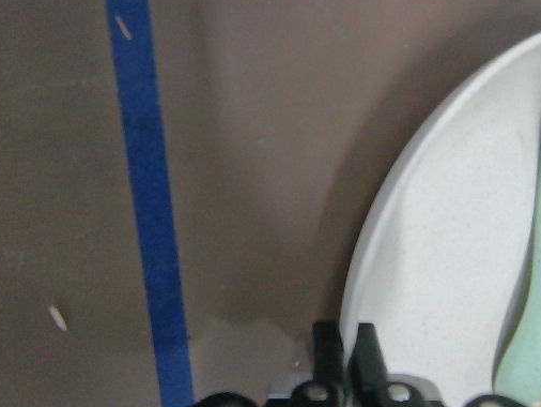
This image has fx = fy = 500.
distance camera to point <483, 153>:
18.2 centimetres
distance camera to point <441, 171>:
17.9 centimetres
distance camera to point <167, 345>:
15.7 centimetres
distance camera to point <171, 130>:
14.0 centimetres
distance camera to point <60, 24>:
12.0 centimetres
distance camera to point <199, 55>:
13.7 centimetres
